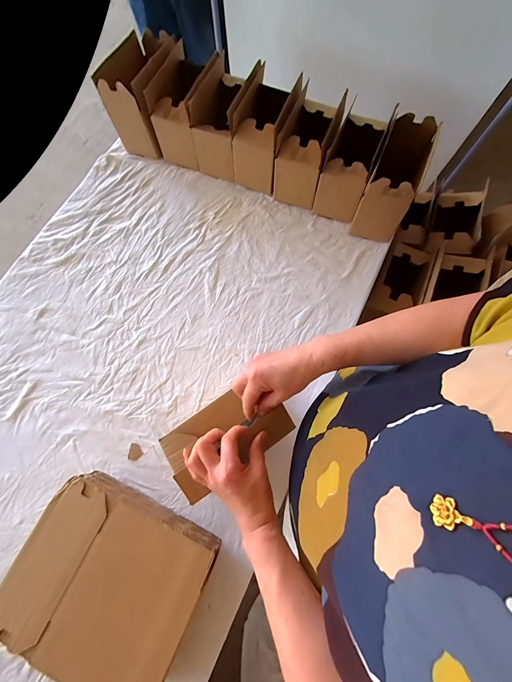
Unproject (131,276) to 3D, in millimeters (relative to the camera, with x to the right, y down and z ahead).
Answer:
(-309, -160, 724)

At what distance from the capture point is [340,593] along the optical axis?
21.7 centimetres

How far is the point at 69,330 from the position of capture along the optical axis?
27.05 inches

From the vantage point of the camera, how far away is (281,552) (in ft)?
1.128

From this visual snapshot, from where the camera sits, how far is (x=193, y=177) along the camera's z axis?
2.734 feet

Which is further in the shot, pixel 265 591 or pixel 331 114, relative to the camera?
pixel 331 114

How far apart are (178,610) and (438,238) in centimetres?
104.6

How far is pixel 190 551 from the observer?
0.472 meters

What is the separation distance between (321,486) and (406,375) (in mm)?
152

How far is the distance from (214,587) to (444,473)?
0.550 m

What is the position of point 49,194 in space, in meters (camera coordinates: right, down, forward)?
(-1.268, -0.898, 1.784)

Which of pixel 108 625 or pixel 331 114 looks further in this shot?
pixel 331 114

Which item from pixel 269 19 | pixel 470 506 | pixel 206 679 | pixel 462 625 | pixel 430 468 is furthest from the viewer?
pixel 269 19

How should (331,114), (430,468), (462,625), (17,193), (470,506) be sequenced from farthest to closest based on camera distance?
(17,193), (331,114), (430,468), (470,506), (462,625)

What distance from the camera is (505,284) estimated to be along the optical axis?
0.321 m

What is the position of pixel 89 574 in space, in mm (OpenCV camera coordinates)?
(-262, 368, 459)

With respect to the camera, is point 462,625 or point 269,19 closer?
point 462,625

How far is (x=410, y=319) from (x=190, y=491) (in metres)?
0.374

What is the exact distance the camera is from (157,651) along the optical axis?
0.430 metres

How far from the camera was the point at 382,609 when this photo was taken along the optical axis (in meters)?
0.178

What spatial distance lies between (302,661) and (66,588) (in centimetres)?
38.9

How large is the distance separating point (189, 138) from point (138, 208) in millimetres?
224

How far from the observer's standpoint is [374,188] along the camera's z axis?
60.5 centimetres
